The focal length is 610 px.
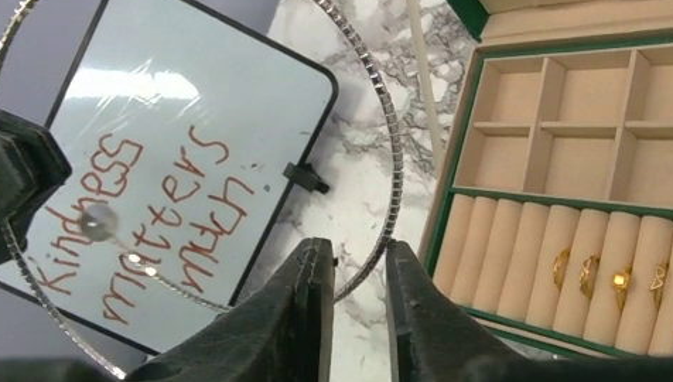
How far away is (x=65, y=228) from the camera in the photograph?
1.788 ft

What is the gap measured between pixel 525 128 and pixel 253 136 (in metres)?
0.267

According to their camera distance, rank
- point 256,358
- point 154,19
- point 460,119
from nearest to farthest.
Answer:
point 256,358 < point 460,119 < point 154,19

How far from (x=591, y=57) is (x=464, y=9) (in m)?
0.087

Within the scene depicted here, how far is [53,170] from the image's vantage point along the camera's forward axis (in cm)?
14.3

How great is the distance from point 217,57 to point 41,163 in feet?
1.320

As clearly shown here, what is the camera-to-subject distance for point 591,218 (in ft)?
0.960

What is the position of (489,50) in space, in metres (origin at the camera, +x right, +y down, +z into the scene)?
(0.095, -0.087, 0.369)

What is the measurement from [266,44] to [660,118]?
33.4cm

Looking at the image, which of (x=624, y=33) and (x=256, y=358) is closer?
(x=256, y=358)

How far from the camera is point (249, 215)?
1.805 feet

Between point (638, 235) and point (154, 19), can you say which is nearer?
point (638, 235)

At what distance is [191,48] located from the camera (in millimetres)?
527

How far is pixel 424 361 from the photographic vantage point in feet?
0.250

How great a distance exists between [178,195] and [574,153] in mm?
347

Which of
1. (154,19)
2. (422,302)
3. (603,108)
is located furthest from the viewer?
(154,19)

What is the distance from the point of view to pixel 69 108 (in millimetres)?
535

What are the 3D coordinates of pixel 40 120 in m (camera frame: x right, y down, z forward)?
(-0.302, -0.072, 0.646)

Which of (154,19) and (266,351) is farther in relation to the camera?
(154,19)

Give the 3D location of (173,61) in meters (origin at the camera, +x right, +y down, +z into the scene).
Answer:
(-0.138, -0.110, 0.529)

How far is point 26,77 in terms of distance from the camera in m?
0.631

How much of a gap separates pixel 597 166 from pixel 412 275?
0.768 feet

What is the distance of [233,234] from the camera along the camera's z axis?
55.2cm
